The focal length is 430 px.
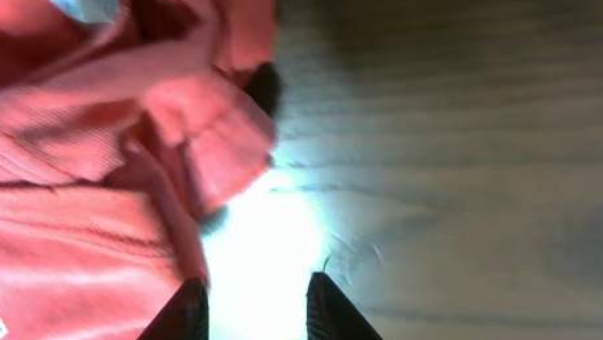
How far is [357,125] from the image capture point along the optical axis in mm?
146

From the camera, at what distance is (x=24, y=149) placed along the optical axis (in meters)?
0.085

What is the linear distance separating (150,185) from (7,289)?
4.9 cm

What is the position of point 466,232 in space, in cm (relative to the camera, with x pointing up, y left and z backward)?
(-2.2, -5.9, -16.3)

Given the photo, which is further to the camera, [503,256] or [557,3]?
[503,256]

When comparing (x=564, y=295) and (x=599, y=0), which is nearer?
(x=599, y=0)

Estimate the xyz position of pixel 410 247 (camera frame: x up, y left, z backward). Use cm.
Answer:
(-2.9, -4.0, -16.6)

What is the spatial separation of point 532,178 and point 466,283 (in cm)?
4.7

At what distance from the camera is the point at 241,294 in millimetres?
175

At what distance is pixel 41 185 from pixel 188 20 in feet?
0.177

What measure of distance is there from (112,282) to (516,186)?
0.135 meters

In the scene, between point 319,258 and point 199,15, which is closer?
point 199,15

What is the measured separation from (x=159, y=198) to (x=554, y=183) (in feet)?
0.432

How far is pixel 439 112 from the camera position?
145 millimetres

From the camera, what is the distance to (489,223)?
16.2 centimetres

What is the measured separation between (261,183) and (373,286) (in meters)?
0.062

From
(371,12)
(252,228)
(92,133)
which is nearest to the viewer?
(92,133)

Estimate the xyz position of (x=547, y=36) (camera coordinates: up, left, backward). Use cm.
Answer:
(4.1, -7.4, -13.5)

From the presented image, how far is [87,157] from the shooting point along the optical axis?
9.3 cm

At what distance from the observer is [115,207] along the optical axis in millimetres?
102

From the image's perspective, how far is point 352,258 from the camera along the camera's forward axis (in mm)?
168

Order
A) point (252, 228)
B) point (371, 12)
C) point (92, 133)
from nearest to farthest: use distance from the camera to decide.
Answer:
point (92, 133)
point (371, 12)
point (252, 228)

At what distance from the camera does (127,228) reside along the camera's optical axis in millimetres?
105
